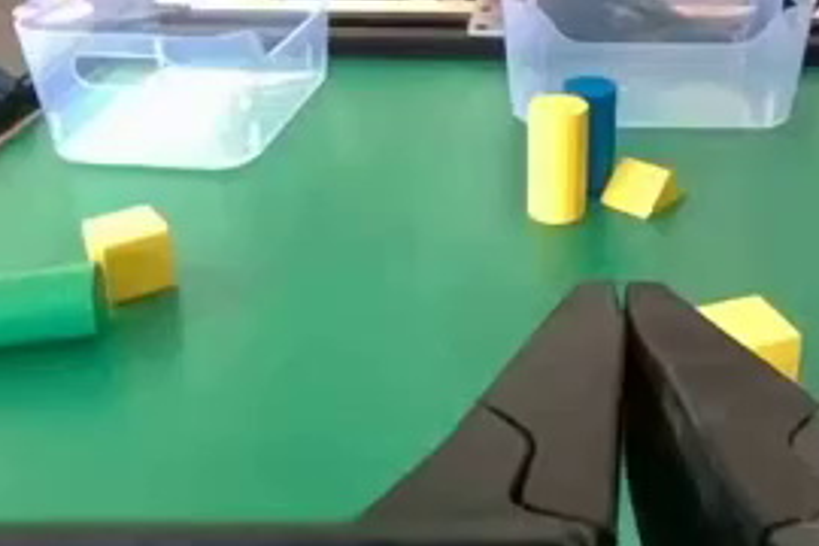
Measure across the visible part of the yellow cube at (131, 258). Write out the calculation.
True size ≈ 4.1 cm
Edge pixels: (120, 210), (141, 296)
Apparent size = sqrt((141 - 120)^2 + (296 - 210)^2) = 89 px
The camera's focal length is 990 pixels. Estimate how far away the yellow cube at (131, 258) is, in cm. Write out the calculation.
Depth = focal length * true size / apparent size = 990 * 4.1 / 89 = 45.6 cm
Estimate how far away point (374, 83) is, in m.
0.710
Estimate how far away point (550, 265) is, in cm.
47.5
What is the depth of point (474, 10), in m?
0.807
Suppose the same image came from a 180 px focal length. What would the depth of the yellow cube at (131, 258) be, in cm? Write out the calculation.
Depth = focal length * true size / apparent size = 180 * 4.1 / 89 = 8.3 cm
